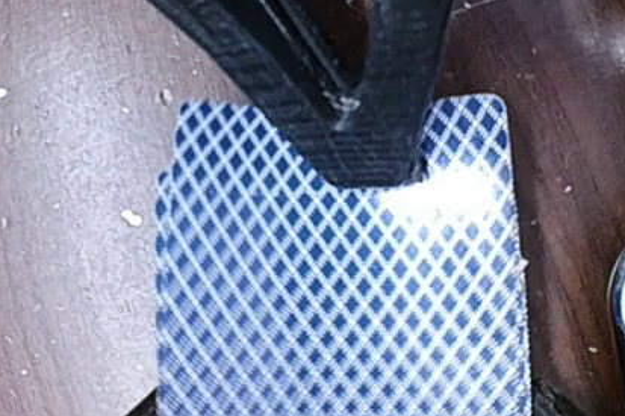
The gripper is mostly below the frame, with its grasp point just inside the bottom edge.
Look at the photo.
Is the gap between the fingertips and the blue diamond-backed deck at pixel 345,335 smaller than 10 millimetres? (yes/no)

No.

